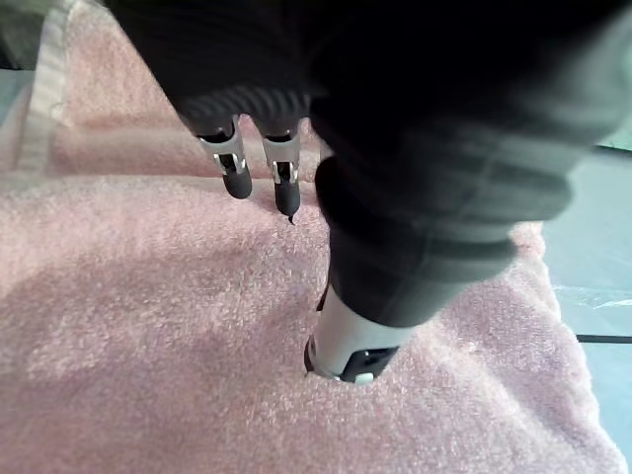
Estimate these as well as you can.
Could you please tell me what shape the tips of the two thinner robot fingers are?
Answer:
They are narrow with rounded ends.
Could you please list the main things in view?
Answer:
A pink towel and robot fingers.
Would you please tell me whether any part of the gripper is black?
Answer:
Yes, much of it is.
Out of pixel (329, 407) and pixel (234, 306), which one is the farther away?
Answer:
Pixel (234, 306).
